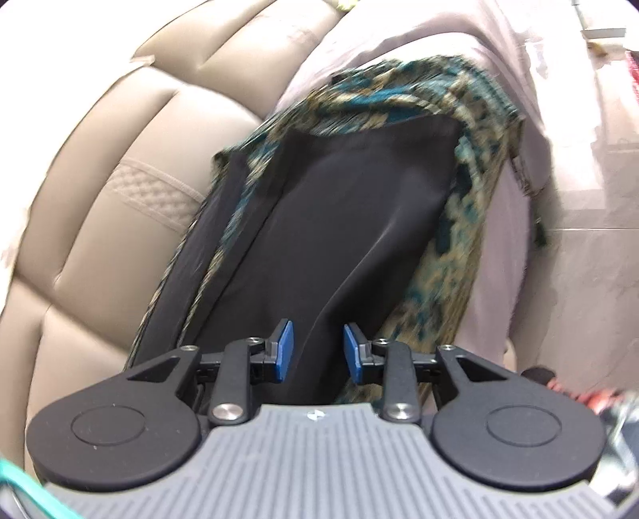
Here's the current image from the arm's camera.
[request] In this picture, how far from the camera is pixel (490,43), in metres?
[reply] 0.323 m.
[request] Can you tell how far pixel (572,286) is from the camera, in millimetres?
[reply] 379 mm.
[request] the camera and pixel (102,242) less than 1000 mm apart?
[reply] Yes.
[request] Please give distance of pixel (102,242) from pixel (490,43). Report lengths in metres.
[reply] 0.816 m.
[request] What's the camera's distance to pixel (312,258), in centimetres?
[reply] 21.3 cm.
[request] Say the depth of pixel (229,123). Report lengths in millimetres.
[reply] 676 mm.
